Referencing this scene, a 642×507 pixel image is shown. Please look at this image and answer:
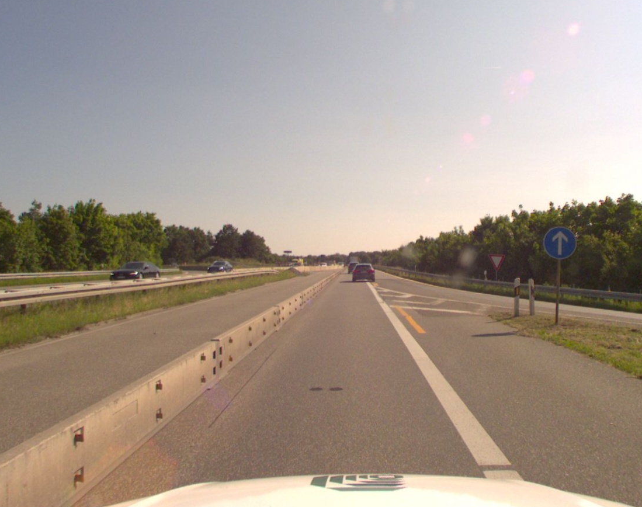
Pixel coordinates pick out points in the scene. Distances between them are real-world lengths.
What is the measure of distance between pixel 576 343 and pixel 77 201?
62.1 m

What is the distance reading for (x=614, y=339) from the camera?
33.3 feet

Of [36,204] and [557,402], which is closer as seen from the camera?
[557,402]

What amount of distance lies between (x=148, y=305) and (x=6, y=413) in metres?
12.9

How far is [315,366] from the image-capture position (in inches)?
325

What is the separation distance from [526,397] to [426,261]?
7095 cm

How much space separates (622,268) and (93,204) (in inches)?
2076

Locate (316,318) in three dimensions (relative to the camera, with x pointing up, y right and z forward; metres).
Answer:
(-1.74, -0.08, 15.27)

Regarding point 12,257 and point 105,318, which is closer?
point 105,318

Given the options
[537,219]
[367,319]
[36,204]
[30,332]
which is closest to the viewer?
[30,332]

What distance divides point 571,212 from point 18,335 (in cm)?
3610

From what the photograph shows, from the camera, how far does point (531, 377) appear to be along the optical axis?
7179mm

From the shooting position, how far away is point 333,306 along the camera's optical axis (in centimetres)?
1926

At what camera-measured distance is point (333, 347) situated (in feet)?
32.9

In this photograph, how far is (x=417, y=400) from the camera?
6177 millimetres

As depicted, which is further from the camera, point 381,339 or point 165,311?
point 165,311

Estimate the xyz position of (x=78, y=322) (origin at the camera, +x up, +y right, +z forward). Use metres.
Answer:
(-1.60, -5.70, 13.71)

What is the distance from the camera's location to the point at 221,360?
768cm

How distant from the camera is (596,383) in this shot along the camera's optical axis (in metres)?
6.66

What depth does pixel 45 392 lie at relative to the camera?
22.9 ft

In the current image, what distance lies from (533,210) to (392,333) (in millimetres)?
37142

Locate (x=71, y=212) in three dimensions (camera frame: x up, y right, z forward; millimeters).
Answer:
(4428, -26985, 63275)

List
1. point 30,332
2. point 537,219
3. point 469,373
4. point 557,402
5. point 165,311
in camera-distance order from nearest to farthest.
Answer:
point 557,402 < point 469,373 < point 30,332 < point 165,311 < point 537,219
